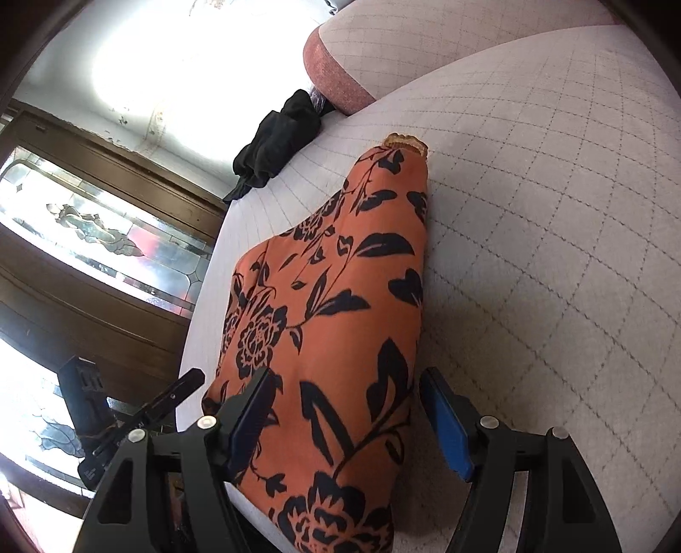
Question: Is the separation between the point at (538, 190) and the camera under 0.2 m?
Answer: Yes

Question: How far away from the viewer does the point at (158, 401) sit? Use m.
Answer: Approx. 0.168 m

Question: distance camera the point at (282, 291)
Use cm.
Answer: Approx. 19.9 cm

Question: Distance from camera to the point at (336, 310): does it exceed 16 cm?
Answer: No

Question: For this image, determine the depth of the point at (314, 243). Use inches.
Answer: Approx. 8.0 in

